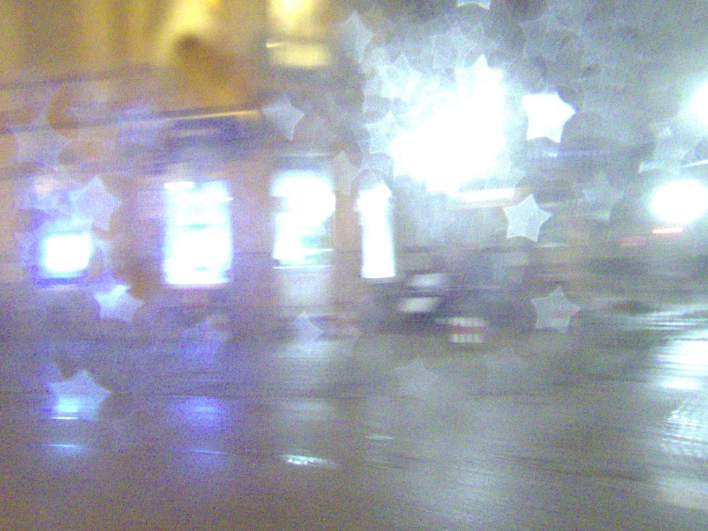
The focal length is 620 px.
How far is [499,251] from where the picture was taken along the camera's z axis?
1943 cm

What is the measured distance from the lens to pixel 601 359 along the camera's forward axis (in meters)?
9.29

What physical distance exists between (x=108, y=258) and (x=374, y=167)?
629 centimetres

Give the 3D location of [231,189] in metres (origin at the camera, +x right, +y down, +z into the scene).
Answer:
(-2.47, -1.49, 12.30)

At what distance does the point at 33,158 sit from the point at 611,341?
40.4ft

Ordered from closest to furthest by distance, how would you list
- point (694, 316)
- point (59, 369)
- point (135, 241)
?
point (59, 369) → point (135, 241) → point (694, 316)

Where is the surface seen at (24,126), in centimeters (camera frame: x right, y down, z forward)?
(-717, -294, 1323)

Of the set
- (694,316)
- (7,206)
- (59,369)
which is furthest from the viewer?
(694,316)

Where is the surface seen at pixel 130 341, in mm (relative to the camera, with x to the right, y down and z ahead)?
(-4548, 1500, 12460)

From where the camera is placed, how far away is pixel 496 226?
2005cm

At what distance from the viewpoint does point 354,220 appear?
12994 millimetres

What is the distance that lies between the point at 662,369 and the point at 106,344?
994cm

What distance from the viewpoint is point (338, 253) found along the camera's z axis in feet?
41.8

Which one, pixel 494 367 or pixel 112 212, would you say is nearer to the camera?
pixel 494 367

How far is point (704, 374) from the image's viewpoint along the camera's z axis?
7.90m

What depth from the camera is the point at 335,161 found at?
12733mm

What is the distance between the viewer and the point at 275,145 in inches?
484

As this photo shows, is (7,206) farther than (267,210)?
Yes

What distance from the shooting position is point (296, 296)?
12.8 metres

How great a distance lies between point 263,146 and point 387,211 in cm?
392

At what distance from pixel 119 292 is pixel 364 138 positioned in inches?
236

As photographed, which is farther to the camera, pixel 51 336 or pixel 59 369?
pixel 51 336

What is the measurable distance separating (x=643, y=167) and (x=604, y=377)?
30.7ft
